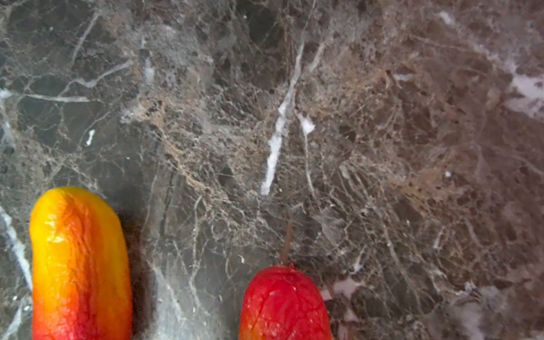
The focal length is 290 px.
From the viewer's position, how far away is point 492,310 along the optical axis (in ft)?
0.41

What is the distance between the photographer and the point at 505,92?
153 mm

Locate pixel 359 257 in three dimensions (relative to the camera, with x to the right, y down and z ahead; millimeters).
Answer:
(41, 39, 136)

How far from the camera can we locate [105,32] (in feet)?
0.60

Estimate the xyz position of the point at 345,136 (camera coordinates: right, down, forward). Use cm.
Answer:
(3.7, -1.5, 15.3)

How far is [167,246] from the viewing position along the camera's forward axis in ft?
0.47

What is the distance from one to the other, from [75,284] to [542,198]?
0.21 m

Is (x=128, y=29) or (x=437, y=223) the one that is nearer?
(x=437, y=223)

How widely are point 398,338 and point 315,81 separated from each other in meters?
0.12

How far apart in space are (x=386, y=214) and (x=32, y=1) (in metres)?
0.26

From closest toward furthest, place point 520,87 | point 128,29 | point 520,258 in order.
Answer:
point 520,258 < point 520,87 < point 128,29

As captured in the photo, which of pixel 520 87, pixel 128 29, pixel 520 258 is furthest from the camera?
pixel 128 29

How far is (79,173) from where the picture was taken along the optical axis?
0.523ft

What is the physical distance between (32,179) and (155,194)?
0.08 meters

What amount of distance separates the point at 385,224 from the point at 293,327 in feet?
0.22

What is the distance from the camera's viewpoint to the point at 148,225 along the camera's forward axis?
14.7 cm

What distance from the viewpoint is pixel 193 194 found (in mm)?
150

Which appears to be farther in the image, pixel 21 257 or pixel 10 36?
pixel 10 36

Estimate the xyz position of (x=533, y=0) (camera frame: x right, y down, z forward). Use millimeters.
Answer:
(134, -81, 166)

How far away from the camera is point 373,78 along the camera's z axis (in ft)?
0.53

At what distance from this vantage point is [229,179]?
0.15m

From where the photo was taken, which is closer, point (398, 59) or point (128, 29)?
point (398, 59)

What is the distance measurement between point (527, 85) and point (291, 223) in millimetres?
132
